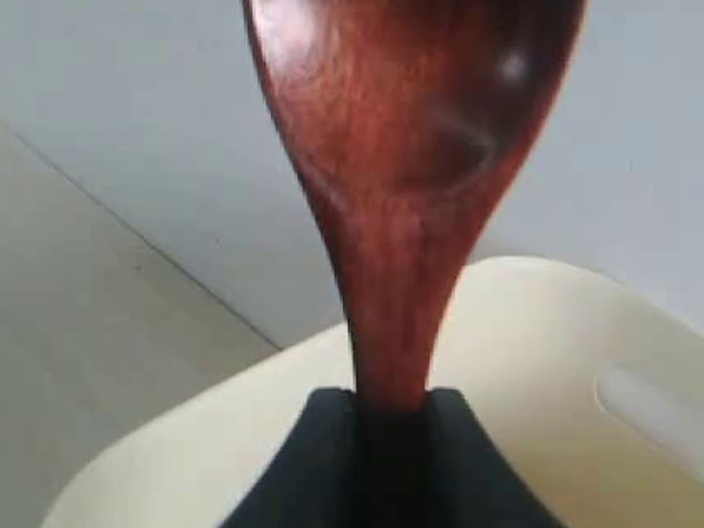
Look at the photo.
From the viewpoint of this photo, the spot at (535,25) is 100 millimeters away.
In camera coordinates, the spot at (368,388) has a depth of 110 millimeters.
The 3D distance between the spot at (368,388) and the spot at (678,316) comes to 232 millimeters.
The photo places the spot at (99,27) at a depth of 473 millimeters.
